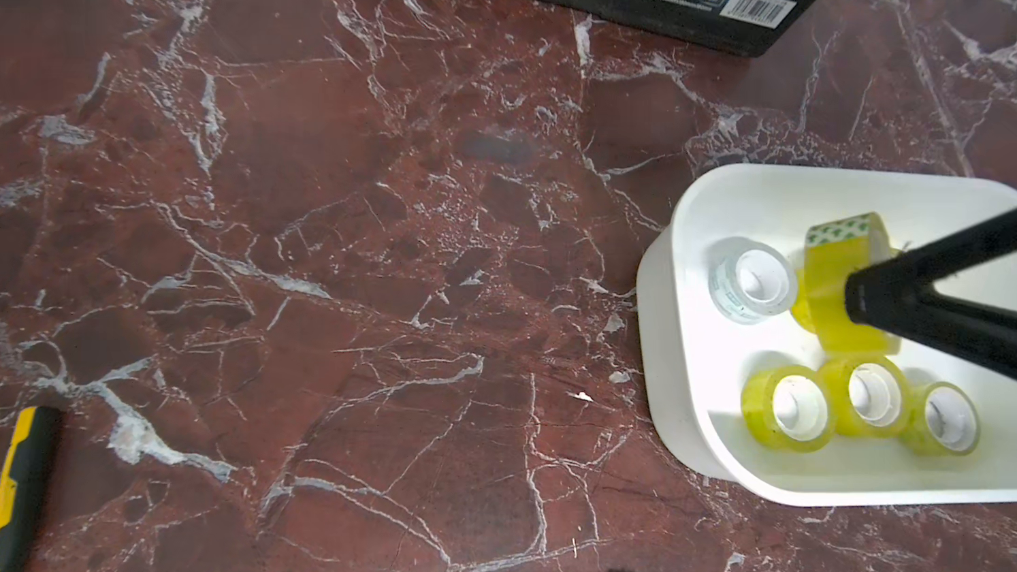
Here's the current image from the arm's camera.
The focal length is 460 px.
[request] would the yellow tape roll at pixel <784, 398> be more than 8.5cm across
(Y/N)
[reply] N
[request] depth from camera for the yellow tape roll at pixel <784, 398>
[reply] approx. 28.4cm
